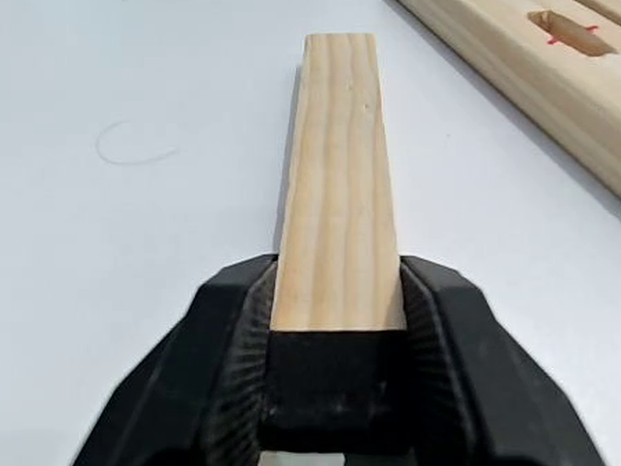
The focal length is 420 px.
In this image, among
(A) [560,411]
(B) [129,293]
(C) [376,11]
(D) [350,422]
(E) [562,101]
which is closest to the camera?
(A) [560,411]

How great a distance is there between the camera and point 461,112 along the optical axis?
16.8cm

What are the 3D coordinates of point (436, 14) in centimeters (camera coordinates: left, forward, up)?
(-6.1, 20.4, 10.5)

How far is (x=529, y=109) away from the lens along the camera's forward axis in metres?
0.160

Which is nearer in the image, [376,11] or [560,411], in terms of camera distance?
[560,411]

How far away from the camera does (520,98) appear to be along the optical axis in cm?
16.3

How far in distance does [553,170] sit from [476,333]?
10.5cm

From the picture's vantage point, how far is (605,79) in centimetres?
13.8

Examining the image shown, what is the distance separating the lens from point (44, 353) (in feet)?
0.336

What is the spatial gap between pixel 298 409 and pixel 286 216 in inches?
2.04

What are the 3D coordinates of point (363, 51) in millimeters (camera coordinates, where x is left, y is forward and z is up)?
(-21, 167, 70)

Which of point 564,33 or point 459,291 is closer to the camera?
point 459,291

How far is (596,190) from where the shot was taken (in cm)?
13.3

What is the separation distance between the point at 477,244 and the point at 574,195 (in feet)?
0.135

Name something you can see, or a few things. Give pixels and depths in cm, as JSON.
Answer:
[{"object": "crossbar", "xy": [339, 176], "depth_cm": 12.0}]

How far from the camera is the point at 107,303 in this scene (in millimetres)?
111

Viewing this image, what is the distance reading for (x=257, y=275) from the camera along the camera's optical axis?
8.5 cm

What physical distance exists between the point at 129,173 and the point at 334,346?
0.098 m
